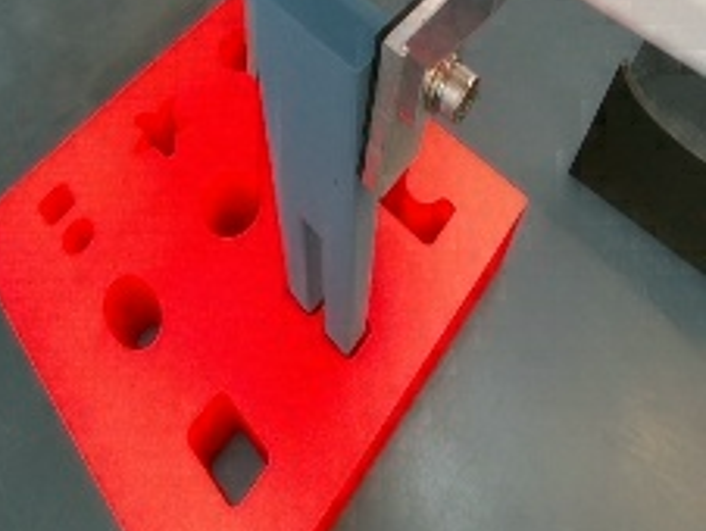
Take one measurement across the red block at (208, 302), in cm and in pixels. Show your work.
Real span ≈ 23.4 cm
Edges: (24, 181), (392, 423)
Span in the image = sqrt((392 - 24)^2 + (423 - 181)^2) = 440 px
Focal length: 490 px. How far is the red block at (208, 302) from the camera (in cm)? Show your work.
Depth = focal length * real span / span in the image = 490 * 23.4 / 440 = 26.1 cm
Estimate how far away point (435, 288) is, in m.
0.246
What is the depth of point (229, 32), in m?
0.339
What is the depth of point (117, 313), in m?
0.266
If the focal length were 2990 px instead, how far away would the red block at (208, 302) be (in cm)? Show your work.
Depth = focal length * real span / span in the image = 2990 * 23.4 / 440 = 159.0 cm
